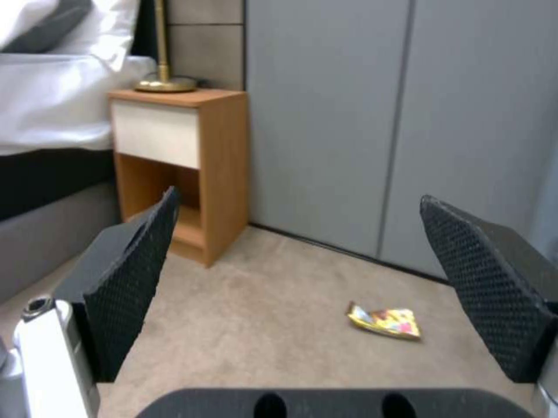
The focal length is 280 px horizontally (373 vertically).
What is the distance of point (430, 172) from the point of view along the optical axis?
36.11 inches

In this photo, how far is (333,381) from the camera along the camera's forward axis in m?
0.661

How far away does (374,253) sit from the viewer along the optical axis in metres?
1.066

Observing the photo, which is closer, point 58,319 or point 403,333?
point 58,319

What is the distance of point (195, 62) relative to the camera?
1.184 meters

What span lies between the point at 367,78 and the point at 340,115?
124mm

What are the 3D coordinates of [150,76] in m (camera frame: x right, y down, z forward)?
(-0.537, -0.425, 1.172)

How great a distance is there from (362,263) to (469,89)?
1.773 feet

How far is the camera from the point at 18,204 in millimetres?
823

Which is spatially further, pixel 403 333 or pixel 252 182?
pixel 252 182

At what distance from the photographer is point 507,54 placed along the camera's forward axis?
76.6 cm

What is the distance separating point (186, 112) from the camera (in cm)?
85.9

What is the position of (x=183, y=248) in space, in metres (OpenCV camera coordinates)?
(-0.352, 0.100, 1.042)

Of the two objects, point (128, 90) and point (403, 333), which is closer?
point (403, 333)

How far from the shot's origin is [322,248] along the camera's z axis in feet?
3.734

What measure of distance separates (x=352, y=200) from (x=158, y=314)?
713 mm

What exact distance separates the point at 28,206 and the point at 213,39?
763 millimetres

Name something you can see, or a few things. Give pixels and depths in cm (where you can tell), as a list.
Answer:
- yellow snack wrapper [386,321]: 78.9 cm
- nightstand [180,168]
